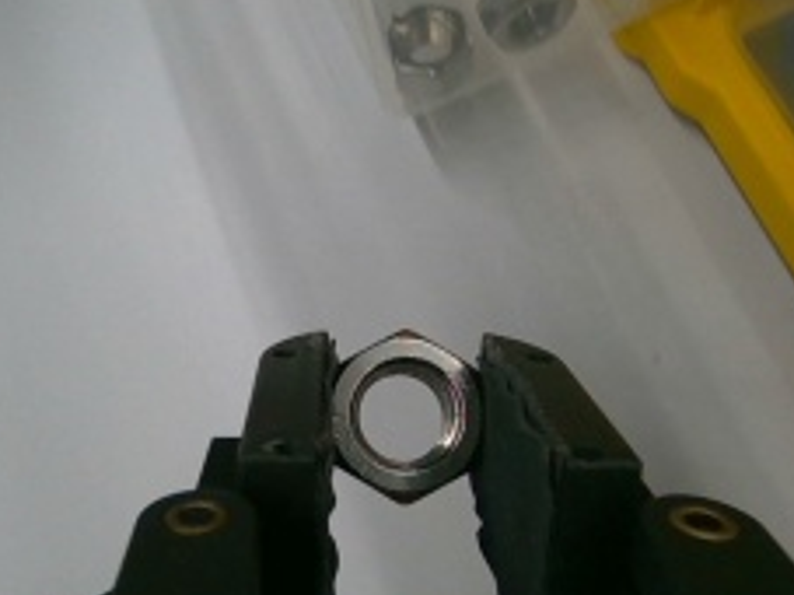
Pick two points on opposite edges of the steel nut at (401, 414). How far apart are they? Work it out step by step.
Physical size ≈ 1.9 cm
Endpoints: (336, 382), (473, 451)
Apparent size = √((473 − 336)² + (451 − 382)²) = 153 px
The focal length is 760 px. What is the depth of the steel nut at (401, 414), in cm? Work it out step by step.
Depth = focal length × physical size ÷ apparent size = 760 × 1.9 ÷ 153 = 9.4 cm
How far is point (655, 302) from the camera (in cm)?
19.7
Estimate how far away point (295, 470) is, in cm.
7.5
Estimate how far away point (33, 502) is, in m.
0.209
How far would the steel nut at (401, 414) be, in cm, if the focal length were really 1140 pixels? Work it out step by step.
Depth = focal length × physical size ÷ apparent size = 1140 × 1.9 ÷ 153 = 14.2 cm
